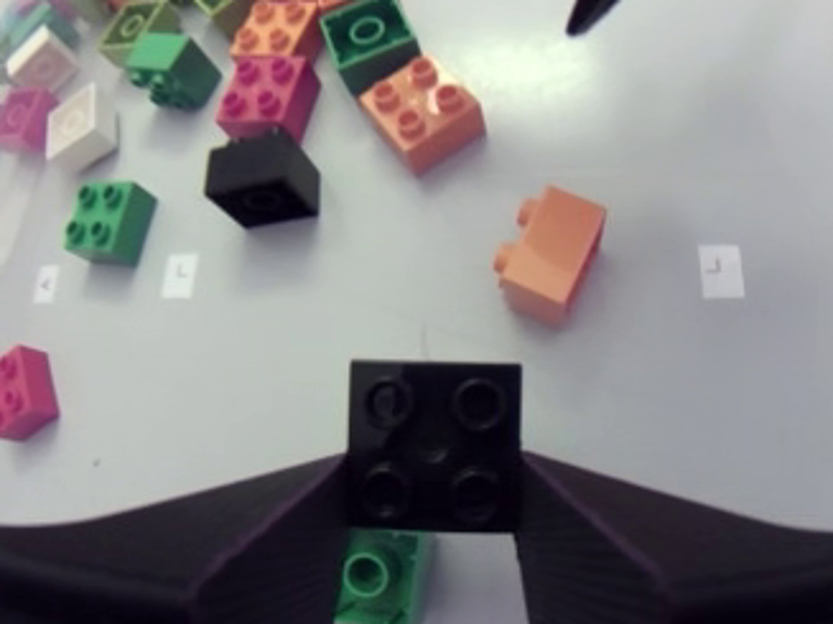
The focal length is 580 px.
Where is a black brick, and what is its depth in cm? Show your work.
Location: (434, 418)
Edges: (350, 444), (518, 448)
Size in pixels = √((518 − 350)² + (448 − 444)²) = 168 px
Actual size ≈ 3.2 cm
Depth = focal length × actual size ÷ size in pixels = 580 × 3.2 ÷ 168 = 11.0 cm
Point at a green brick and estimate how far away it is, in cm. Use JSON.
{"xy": [380, 584], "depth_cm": 15.2}
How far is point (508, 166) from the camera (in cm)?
19.8
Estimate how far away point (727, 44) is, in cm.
19.5
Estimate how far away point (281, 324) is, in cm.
20.0
